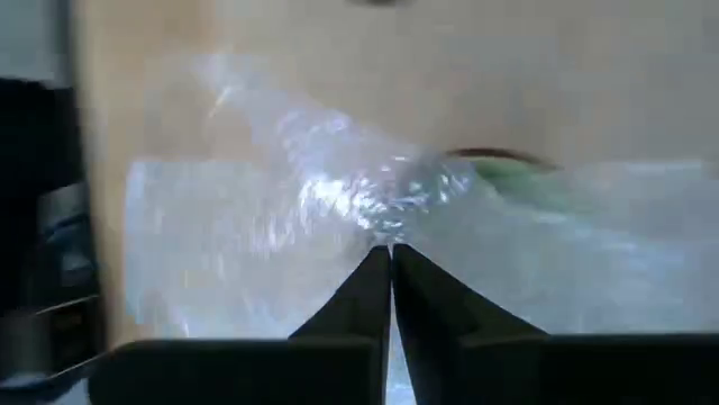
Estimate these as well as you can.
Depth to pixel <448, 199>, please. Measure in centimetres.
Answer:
Roughly 22.4cm from the viewpoint.
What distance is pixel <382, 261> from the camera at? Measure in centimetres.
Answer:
Close to 9.0cm.
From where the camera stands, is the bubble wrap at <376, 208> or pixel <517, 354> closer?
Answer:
pixel <517, 354>
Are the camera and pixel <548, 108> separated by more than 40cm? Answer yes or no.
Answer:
No
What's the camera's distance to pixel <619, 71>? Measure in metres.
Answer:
Maybe 0.211m.
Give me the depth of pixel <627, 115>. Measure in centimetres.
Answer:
About 20.9cm.
